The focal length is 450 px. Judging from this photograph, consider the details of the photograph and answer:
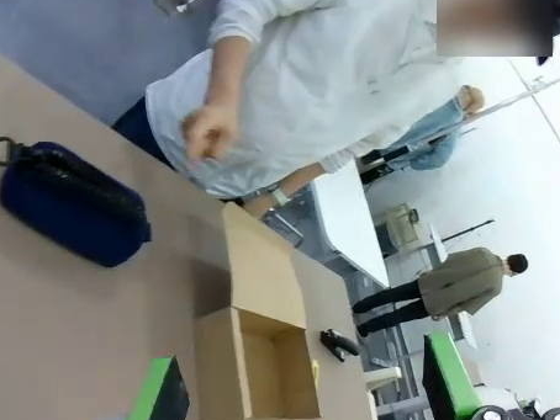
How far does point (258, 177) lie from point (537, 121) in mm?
4689

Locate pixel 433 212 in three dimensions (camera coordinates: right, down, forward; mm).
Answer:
(1718, 20, 4817)

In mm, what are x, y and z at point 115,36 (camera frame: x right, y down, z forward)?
(-939, -992, 2305)

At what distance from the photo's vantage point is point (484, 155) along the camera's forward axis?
4712mm

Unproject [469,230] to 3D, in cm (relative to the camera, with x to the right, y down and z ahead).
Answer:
(201.6, 21.3, 448.1)

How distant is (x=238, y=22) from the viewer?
755mm

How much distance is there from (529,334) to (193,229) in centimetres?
403.7

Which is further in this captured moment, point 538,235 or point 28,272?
point 538,235

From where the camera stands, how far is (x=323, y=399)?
0.980 metres

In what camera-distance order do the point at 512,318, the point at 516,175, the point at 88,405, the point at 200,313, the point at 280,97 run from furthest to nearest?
the point at 516,175 → the point at 512,318 → the point at 280,97 → the point at 200,313 → the point at 88,405

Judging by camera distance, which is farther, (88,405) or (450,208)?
(450,208)

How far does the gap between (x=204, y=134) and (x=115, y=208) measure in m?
0.195

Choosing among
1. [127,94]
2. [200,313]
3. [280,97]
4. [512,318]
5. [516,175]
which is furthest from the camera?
[516,175]

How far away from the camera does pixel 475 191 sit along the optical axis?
460.8 centimetres

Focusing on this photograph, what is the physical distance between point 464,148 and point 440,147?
7.470ft

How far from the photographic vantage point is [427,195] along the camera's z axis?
16.203 ft

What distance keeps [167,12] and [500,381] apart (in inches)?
169.38

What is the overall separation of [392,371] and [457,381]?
68.93 inches

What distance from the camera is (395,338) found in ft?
14.022

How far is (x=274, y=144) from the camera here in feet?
3.033

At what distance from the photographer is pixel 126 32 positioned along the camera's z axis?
2.433 m

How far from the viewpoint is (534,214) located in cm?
412.8
